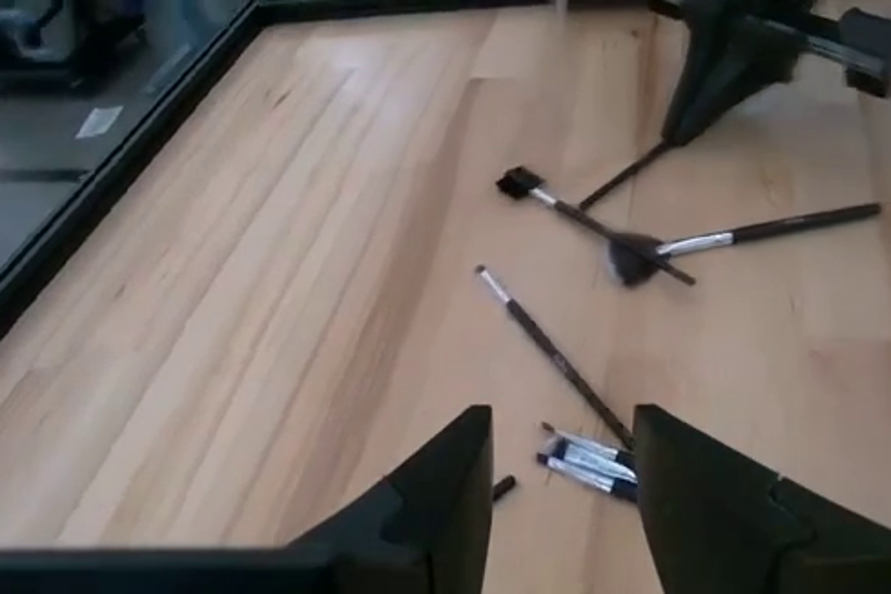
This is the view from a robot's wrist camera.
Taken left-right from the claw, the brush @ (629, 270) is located 2 inches right.
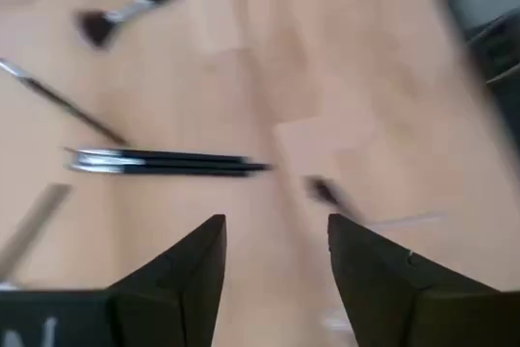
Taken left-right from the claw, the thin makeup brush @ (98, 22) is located 6 inches left.
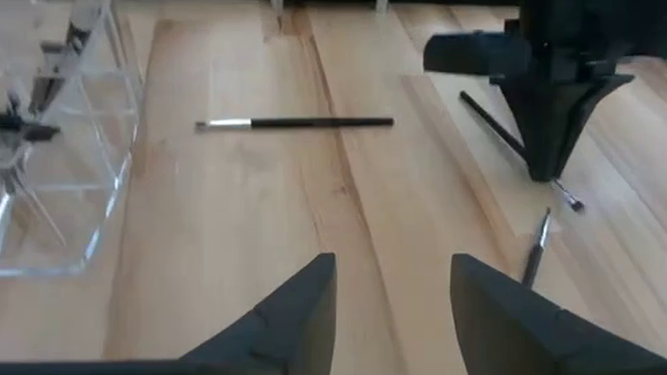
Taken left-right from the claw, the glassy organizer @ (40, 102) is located 6 inches left.
